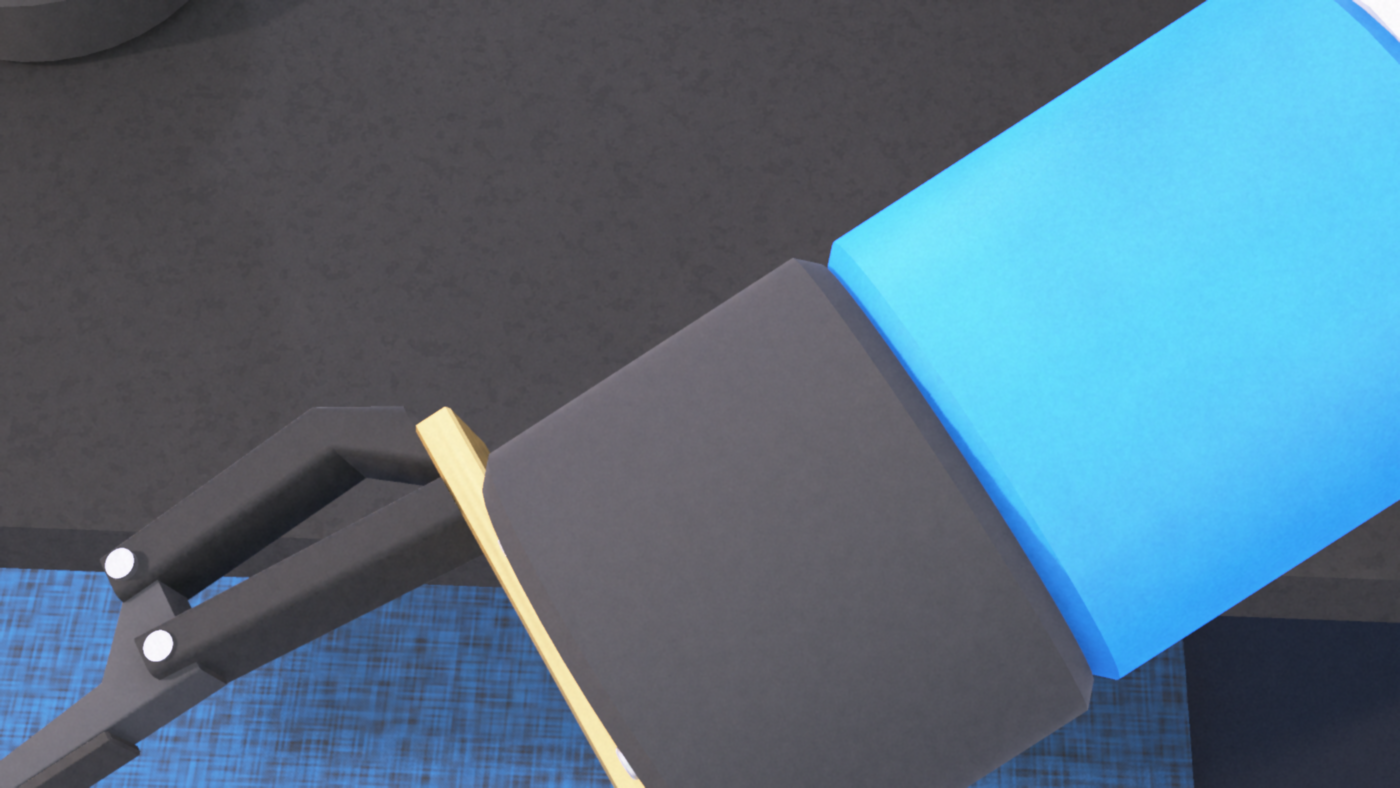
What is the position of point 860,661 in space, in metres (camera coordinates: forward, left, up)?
(0.282, -0.020, -0.033)

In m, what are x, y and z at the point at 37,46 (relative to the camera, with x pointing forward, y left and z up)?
(0.771, 0.222, 0.116)

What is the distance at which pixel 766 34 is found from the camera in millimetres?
785

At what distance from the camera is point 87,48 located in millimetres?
776

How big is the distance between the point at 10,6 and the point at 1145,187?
1.821 ft

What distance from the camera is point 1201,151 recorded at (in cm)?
28.7

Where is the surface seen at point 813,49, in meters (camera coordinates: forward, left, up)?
(0.781, -0.039, 0.117)

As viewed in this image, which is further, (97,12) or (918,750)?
(97,12)

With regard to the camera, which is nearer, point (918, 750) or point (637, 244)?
point (918, 750)

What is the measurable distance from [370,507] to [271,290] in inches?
3.48

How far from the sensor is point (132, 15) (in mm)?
774

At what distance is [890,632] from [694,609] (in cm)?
2.4

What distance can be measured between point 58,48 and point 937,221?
54.3 centimetres

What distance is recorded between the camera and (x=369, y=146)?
2.494 feet

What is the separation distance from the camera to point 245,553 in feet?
1.132

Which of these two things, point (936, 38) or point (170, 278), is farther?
point (936, 38)

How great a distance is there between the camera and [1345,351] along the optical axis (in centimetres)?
28.3

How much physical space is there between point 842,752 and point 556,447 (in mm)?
54

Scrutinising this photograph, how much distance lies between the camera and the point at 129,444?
2.287 ft

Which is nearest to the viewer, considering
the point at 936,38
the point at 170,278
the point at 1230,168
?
the point at 1230,168

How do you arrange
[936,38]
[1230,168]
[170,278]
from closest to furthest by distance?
[1230,168]
[170,278]
[936,38]

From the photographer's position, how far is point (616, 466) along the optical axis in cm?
29.2

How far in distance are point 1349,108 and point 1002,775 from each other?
3.397 feet
